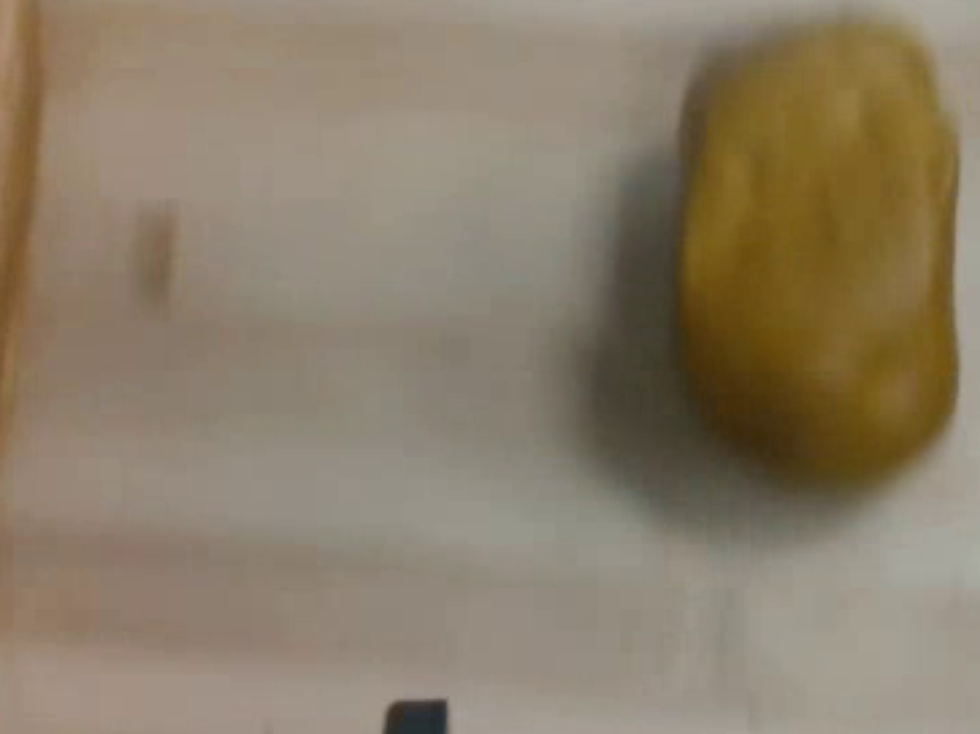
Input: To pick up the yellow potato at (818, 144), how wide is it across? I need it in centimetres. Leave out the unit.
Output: 5.0
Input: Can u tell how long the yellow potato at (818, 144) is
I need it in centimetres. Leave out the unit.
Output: 8.8
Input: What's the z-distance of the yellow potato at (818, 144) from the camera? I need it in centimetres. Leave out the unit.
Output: 31.4
